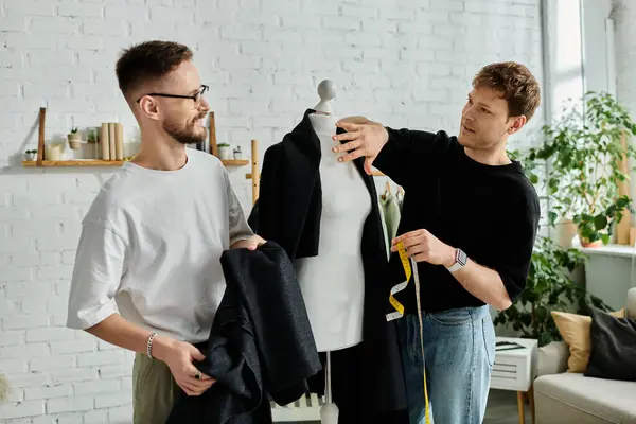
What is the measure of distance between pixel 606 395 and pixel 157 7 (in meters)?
3.27

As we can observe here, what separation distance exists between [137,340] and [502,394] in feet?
12.1

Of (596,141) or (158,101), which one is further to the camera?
(596,141)

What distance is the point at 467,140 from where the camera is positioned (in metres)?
2.04

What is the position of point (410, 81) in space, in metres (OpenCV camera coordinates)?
(0.63, -0.89, 4.53)

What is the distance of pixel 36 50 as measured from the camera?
3775 millimetres

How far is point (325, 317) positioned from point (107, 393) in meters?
2.54

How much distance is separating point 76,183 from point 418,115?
225 cm

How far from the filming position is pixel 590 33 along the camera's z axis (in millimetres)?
4848

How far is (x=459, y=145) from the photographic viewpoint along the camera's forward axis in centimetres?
213

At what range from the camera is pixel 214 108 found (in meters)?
4.11

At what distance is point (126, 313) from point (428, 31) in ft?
11.4

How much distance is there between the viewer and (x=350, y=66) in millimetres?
4383

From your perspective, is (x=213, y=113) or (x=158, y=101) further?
(x=213, y=113)

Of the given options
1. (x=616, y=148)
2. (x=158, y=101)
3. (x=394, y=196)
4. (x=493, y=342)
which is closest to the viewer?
(x=158, y=101)

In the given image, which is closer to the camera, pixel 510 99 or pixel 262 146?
pixel 510 99

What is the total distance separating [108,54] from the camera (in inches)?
153

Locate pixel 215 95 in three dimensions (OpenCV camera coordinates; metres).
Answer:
(-0.63, -0.72, 4.11)

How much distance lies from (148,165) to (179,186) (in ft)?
0.32

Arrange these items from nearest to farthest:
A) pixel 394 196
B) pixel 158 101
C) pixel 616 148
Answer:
1. pixel 158 101
2. pixel 394 196
3. pixel 616 148

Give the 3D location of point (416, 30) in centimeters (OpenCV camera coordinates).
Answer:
(67, -124, 454)

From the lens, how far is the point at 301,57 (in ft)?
14.0

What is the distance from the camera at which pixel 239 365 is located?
1.56 metres
